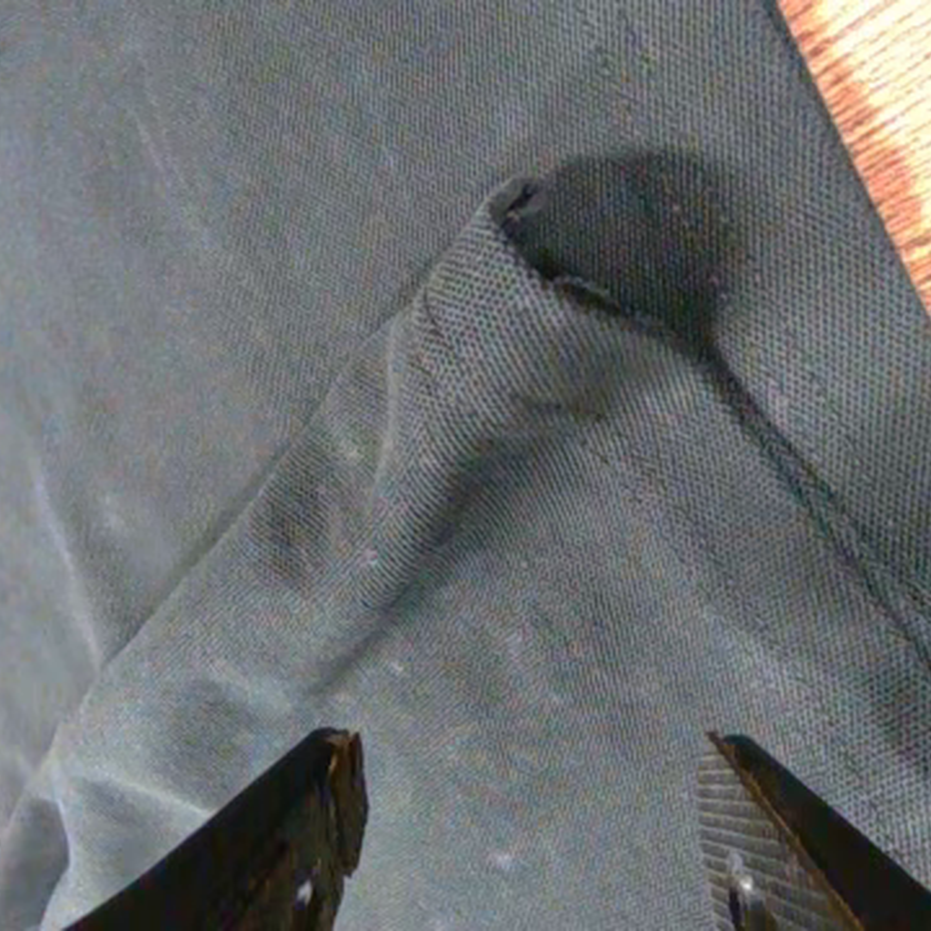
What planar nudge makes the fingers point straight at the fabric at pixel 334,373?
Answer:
left by 34 millimetres; up by 25 millimetres
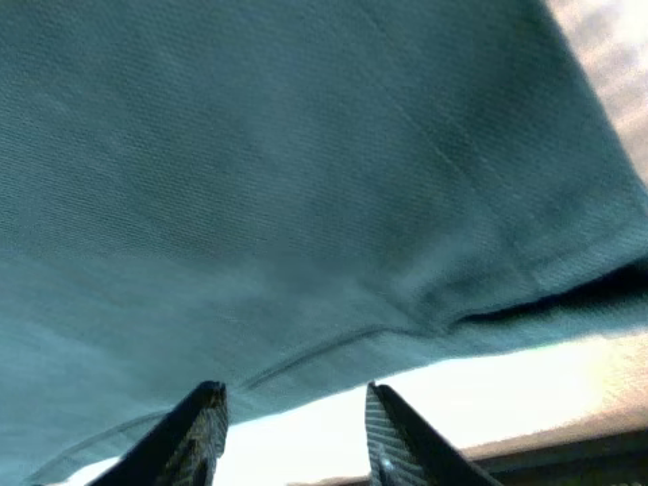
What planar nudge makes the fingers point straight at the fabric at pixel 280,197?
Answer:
left by 3 millimetres; up by 42 millimetres
